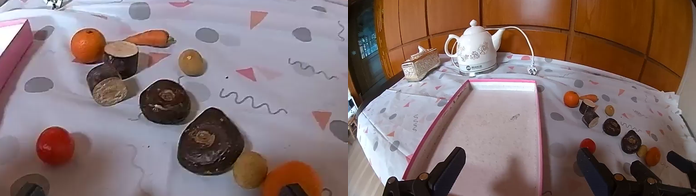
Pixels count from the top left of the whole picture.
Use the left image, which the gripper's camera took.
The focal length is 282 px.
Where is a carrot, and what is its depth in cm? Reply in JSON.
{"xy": [151, 37], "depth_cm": 32.7}
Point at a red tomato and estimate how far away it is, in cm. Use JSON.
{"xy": [55, 145], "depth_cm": 19.2}
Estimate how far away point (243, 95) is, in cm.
27.1
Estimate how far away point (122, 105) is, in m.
0.257
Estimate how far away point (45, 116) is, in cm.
23.9
